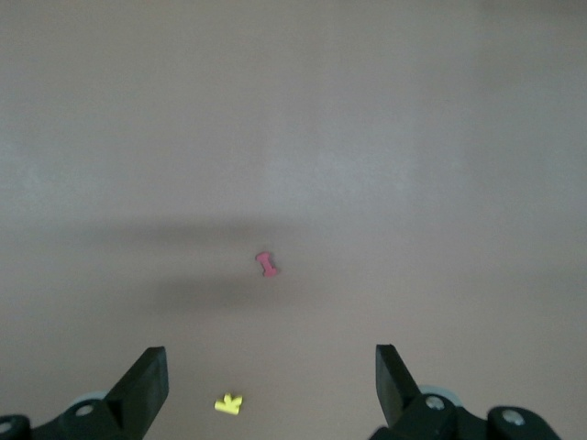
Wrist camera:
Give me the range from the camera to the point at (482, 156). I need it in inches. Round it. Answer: I'd say 19 inches.
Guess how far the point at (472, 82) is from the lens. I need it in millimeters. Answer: Roughly 465 millimeters from the viewpoint.
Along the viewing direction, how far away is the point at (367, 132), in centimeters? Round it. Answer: Somewhere near 46 centimeters.
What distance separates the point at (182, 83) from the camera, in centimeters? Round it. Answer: The camera is 45 centimeters from the point at (182, 83).
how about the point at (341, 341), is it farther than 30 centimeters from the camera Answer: Yes
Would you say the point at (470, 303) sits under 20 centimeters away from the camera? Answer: No
